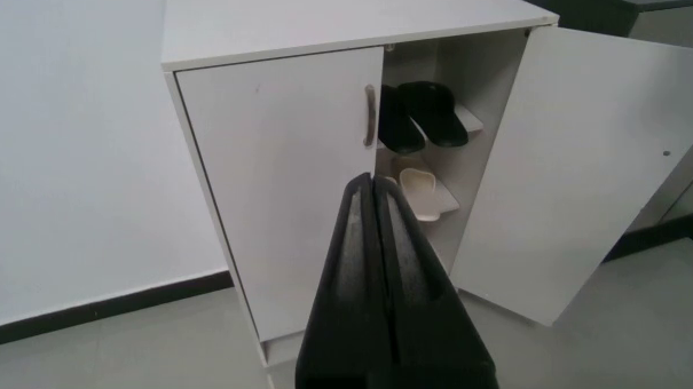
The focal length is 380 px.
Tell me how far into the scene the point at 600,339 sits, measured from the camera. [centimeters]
101.2
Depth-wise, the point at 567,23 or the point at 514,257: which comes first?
point at 567,23
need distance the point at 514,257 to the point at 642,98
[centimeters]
37.4
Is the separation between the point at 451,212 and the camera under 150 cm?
Yes.
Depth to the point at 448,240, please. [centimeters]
90.9
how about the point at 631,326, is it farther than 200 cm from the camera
No.
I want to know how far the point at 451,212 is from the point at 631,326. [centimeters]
65.7
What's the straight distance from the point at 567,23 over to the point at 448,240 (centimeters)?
49.6
